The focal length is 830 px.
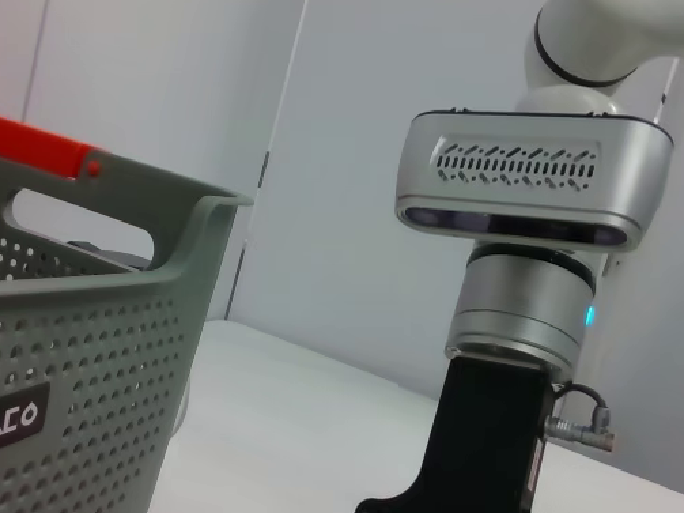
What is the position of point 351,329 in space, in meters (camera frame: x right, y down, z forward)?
(0.011, 0.086, 0.965)

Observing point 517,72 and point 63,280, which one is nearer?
point 63,280

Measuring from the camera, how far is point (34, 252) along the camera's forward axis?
1.689 ft

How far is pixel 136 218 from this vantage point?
0.491 meters

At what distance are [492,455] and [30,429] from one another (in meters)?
0.184

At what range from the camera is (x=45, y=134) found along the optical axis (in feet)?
1.694

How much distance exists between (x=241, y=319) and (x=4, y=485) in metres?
0.696

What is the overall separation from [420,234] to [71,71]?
1.397 ft

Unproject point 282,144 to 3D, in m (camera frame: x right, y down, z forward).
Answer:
(-0.071, -0.132, 0.983)

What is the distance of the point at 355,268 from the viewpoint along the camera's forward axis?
0.960m

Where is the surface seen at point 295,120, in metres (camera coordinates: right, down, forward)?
(-0.054, -0.160, 0.976)

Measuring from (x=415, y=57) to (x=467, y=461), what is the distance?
0.662 meters

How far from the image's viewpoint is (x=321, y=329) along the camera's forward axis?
977 mm

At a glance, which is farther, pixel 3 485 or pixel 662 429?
pixel 662 429

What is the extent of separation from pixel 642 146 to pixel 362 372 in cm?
64.1

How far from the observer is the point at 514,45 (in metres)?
0.896

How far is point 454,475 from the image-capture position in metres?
0.343

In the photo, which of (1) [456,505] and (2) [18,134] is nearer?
(1) [456,505]

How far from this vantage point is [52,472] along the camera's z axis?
34.0 cm

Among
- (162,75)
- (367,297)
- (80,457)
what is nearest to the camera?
(80,457)

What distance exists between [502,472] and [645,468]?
0.636 meters

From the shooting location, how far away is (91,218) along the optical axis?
0.765 metres

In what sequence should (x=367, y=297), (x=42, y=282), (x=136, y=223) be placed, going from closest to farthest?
(x=42, y=282) → (x=136, y=223) → (x=367, y=297)
